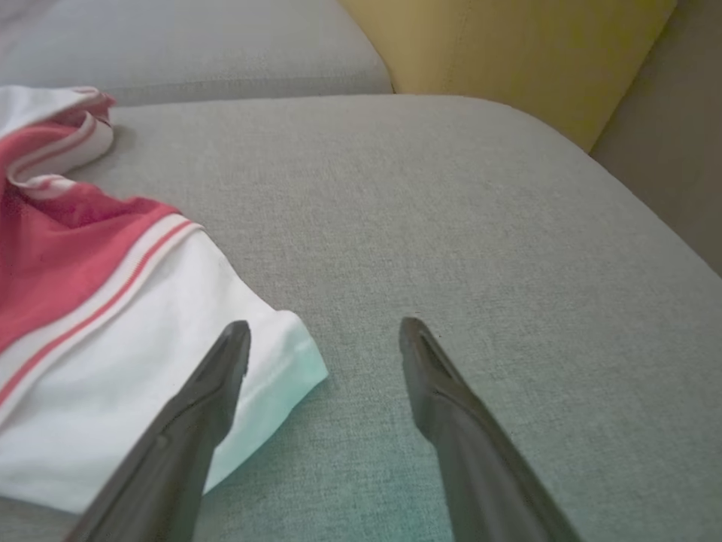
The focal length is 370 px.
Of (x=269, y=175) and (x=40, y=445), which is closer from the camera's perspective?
(x=40, y=445)

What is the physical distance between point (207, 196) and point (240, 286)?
0.077m

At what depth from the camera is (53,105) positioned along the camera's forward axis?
0.206m

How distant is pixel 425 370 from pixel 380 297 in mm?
99

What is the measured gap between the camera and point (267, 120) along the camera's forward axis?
11.89 inches

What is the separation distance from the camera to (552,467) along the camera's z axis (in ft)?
0.479

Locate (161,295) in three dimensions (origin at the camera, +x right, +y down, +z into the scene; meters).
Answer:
(-0.092, 0.011, 0.161)

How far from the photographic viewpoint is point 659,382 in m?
0.181

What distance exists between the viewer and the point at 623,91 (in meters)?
0.557

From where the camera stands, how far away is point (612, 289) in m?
0.218

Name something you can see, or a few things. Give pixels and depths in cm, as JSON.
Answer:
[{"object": "white sleeve", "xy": [138, 361], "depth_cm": 13.7}]

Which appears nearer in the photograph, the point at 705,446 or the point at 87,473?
the point at 87,473

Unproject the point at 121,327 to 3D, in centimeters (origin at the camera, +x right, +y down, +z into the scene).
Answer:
(-10.2, 2.4, 14.6)

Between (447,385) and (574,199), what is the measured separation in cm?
24.5

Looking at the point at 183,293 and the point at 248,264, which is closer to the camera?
the point at 183,293

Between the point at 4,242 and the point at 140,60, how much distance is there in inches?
15.51

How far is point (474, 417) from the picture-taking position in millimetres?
74

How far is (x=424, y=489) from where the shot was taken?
0.434 feet
